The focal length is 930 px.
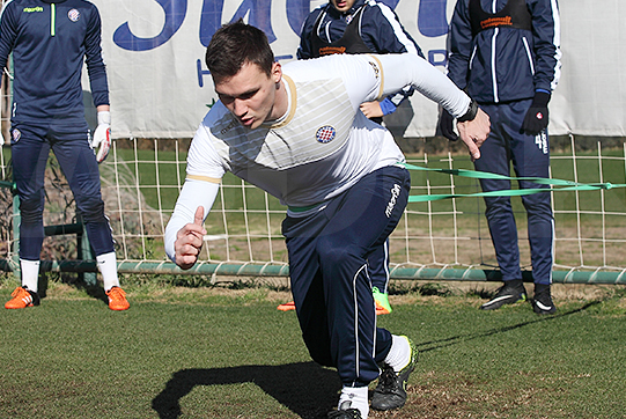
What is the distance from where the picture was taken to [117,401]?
4158 mm

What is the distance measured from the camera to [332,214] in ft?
12.4

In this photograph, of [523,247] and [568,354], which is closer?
[568,354]

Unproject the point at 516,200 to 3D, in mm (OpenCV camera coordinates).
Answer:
(3032, -134, 14084)

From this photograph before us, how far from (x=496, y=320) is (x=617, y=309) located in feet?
2.82

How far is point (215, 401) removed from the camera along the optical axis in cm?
414

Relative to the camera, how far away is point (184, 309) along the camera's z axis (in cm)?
655

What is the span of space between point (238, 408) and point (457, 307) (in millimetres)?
2800

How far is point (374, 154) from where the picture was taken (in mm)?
3933

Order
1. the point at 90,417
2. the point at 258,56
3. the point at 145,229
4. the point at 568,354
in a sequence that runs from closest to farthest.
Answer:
1. the point at 258,56
2. the point at 90,417
3. the point at 568,354
4. the point at 145,229

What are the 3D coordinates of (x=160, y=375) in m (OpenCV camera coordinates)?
(-0.76, 0.83, 4.65)

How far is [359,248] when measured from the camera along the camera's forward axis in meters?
3.59

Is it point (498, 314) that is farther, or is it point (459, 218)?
point (459, 218)

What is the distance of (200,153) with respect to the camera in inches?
135

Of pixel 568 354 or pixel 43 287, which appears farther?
pixel 43 287

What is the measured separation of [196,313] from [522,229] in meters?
6.18

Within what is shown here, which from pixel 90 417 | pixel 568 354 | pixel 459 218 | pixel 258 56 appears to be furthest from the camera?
pixel 459 218

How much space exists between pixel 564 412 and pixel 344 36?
309 centimetres

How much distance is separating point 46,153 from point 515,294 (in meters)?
3.48

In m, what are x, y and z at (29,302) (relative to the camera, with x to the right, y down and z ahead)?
(-2.04, 0.67, 6.66)

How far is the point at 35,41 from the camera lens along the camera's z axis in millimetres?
6512

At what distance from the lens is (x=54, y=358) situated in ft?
16.5

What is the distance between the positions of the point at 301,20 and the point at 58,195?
3440 millimetres
